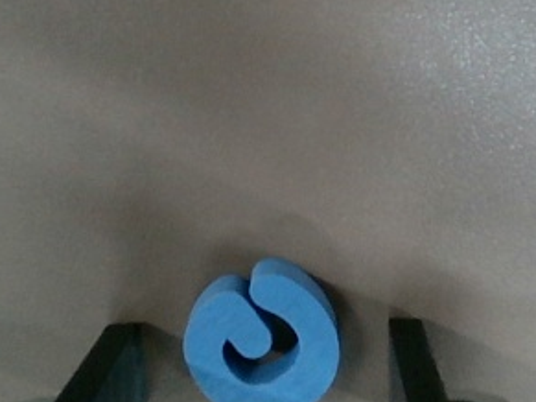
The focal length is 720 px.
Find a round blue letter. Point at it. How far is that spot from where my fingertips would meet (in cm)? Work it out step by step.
Where the fingertips would meet: pixel (264, 362), depth ~ 16.4 cm
Round blue letter: pixel (214, 371), depth ~ 14.4 cm
Ahead = object depth - fingertip depth = 14.4 - 16.4 = -2.0 cm
Right of the fingertips ~ -0.9 cm
Down from the fingertips ~ -0.5 cm
Distance = sqrt(ahead**2 + right**2 + down**2) = sqrt((-2.0)**2 + (-0.9)**2 + (-0.5)**2) = 2.2 cm
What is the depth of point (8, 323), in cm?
15.0
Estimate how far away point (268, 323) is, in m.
0.144
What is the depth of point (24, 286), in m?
0.149
